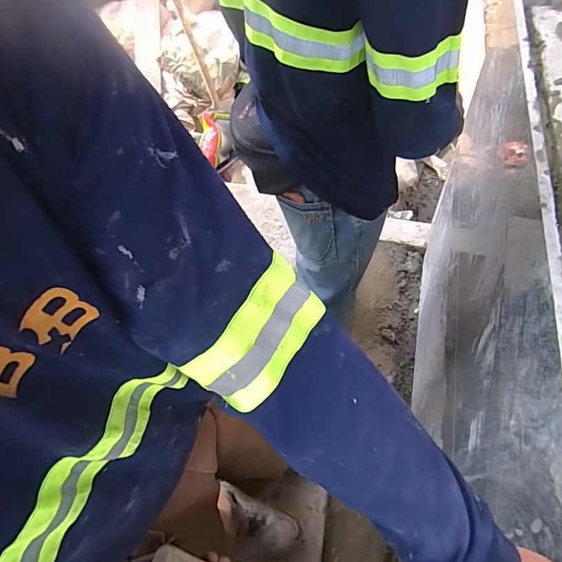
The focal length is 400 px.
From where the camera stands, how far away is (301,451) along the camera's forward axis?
0.27 m

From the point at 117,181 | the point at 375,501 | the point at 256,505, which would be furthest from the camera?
the point at 256,505

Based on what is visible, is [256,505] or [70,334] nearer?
[70,334]

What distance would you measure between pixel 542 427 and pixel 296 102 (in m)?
0.48

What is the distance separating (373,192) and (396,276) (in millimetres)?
970

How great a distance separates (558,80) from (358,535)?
120.2 cm

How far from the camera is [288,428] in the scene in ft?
0.84

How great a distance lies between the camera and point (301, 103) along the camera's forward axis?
20.43 inches

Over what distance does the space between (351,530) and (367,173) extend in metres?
1.03

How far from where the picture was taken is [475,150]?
5.854 feet

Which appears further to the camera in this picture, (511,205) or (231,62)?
(231,62)

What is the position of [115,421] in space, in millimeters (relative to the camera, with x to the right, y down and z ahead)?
(-112, 96, 292)

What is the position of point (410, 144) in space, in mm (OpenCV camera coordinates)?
(169, -177, 500)

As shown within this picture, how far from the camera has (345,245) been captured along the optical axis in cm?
74.2

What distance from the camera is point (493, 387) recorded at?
56.9cm

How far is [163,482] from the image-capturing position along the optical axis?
1.362ft

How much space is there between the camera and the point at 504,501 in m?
0.47

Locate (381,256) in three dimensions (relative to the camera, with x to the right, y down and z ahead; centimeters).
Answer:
(40.8, -10.0, 157.1)

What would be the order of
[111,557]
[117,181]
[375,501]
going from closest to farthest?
[117,181], [375,501], [111,557]

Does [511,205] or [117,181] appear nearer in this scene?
[117,181]

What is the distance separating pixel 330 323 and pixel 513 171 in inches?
72.74

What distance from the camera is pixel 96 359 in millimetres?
238

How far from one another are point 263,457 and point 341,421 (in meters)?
0.49
